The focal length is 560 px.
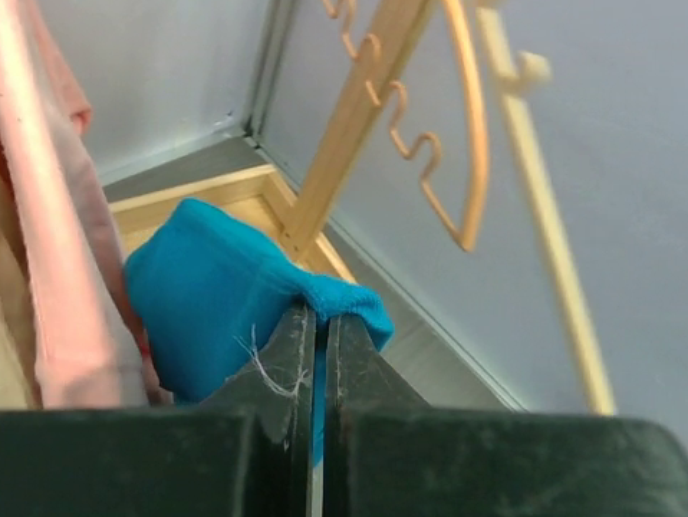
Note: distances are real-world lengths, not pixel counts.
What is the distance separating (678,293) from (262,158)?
59.3 cm

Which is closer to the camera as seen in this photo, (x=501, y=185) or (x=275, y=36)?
(x=501, y=185)

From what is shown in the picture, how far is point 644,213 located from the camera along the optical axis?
0.581 metres

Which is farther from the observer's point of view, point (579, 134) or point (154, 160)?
point (154, 160)

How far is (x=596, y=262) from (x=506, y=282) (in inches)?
4.87

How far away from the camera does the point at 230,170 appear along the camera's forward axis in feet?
2.777

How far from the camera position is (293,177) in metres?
0.916

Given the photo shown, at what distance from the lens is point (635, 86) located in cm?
53.3

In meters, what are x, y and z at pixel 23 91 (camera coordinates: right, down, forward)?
(-0.096, -0.050, 0.164)

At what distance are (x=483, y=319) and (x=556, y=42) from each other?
375mm

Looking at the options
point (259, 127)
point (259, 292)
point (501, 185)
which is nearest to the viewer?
point (259, 292)

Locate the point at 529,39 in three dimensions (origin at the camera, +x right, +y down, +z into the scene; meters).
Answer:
(0.191, -0.226, 0.582)

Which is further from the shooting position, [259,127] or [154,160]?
[259,127]

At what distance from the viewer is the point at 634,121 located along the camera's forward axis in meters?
0.548

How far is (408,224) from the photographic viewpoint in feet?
2.651

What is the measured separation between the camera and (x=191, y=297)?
161 mm

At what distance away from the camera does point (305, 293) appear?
5.09 inches

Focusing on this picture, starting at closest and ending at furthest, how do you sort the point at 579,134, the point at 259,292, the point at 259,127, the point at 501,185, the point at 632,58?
the point at 259,292 < the point at 632,58 < the point at 579,134 < the point at 501,185 < the point at 259,127

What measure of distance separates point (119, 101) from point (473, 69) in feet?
1.782

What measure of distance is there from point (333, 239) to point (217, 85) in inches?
11.22

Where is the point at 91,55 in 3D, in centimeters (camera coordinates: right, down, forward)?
(-28.9, -23.2, 62.8)

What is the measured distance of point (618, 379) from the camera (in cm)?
68.9

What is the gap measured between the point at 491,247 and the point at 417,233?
4.61 inches
